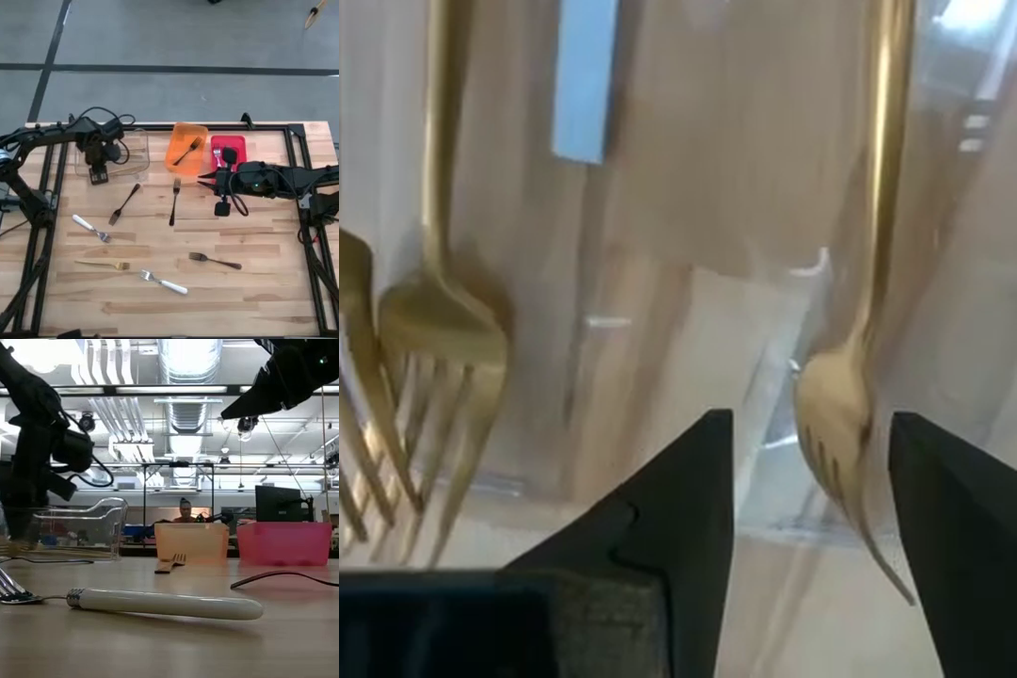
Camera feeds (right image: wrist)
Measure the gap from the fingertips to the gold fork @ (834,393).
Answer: 1.1 in
